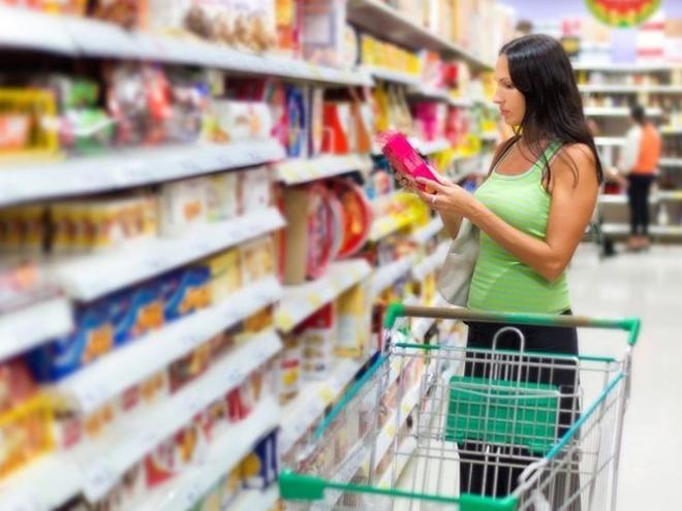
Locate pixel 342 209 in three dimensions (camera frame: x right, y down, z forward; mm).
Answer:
(5, -157, 3529)

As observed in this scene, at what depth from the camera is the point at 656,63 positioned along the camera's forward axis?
13.3 metres

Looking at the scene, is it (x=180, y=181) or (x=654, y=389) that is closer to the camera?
(x=180, y=181)

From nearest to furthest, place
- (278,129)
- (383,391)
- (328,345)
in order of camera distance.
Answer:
(383,391)
(278,129)
(328,345)

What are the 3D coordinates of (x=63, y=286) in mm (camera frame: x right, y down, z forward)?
(-433, 48, 1625)

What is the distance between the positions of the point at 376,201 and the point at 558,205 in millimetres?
1595

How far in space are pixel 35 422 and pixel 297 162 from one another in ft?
4.93

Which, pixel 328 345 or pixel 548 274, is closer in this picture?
pixel 548 274

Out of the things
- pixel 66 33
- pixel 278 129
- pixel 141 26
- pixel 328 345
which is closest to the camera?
pixel 66 33

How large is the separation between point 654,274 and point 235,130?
28.2 feet

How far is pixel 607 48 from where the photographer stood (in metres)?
13.5

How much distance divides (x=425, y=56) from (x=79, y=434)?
3.90m

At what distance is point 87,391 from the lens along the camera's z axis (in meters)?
1.69

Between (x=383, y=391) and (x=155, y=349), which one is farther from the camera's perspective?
(x=383, y=391)

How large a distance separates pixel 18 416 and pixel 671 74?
13133mm

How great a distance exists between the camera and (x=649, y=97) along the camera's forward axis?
13.6 meters

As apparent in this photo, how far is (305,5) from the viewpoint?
133 inches

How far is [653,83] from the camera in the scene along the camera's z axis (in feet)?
44.4

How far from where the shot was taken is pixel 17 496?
1.54m

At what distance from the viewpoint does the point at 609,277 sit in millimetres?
10029

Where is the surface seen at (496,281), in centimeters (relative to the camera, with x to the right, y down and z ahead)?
(40, 7, 268)

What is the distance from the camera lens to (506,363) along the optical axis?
2491 mm

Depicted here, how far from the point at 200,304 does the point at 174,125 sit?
40 cm
